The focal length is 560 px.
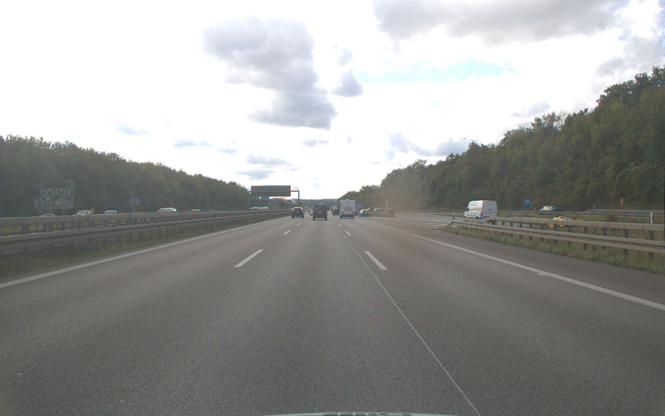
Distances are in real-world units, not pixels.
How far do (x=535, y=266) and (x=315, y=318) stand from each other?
9.49m

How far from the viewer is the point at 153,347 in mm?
6116

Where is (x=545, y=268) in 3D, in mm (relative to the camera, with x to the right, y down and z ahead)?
(5482, 1617, 14777)

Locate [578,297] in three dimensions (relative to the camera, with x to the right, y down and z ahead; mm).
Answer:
(4310, 1581, 10026)

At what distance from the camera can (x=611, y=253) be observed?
17.3 m

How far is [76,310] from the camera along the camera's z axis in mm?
8214

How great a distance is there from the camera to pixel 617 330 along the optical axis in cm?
724

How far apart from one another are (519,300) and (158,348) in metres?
6.13

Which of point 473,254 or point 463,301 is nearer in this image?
point 463,301

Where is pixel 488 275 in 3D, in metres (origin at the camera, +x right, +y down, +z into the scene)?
(3.50, 1.58, 13.02)

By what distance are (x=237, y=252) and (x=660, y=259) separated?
12627 mm

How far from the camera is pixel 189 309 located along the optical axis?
8.36 meters

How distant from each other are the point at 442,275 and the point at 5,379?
9.79 meters

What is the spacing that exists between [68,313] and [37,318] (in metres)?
0.50

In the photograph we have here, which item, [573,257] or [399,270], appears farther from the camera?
[573,257]

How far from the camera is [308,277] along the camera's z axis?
12149 mm

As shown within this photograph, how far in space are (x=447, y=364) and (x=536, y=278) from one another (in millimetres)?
8064

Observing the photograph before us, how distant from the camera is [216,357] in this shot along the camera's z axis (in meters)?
5.76

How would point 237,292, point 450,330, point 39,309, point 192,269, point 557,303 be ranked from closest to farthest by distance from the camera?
1. point 450,330
2. point 39,309
3. point 557,303
4. point 237,292
5. point 192,269

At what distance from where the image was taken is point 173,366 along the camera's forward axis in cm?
548

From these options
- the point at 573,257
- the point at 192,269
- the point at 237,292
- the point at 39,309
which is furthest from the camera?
the point at 573,257

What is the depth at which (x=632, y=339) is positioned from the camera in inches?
262
